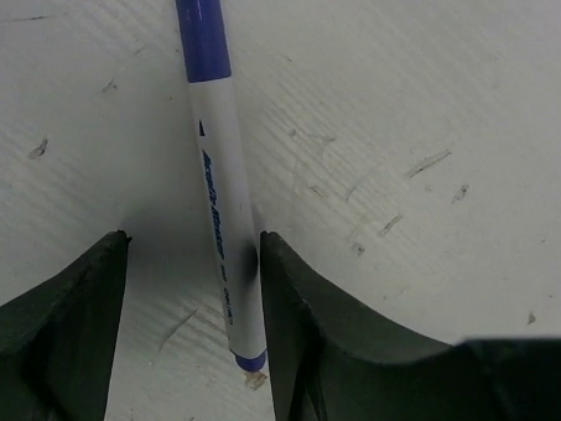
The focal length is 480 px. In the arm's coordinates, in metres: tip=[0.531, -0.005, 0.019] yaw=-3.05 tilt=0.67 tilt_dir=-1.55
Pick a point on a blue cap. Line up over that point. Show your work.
Blue cap: at (207, 58)
Spot straight below the gripper: (200, 240)
Gap right in the image ≈ 0.002 m
Gap up in the image ≈ 0.055 m
Image right, in the arm's axes = (cos(yaw), sin(yaw)) = (cos(-3.05), sin(-3.05)) = (-0.996, -0.091)
Image up, in the arm's axes = (-sin(yaw), cos(yaw)) = (0.091, -0.996)
Move = gap right × image right + gap up × image up = 0.002 × (-0.996, -0.091) + 0.055 × (0.091, -0.996) = (0.003, -0.055) m
Target = tip + move = (0.531, -0.005) + (0.003, -0.055) = (0.534, -0.060) m
Length of the move = √(0.003² + (-0.055)²) = 0.055 m
Lined up to begin with (within 0.02 m)? 0.055 ≥ 0.02, so no
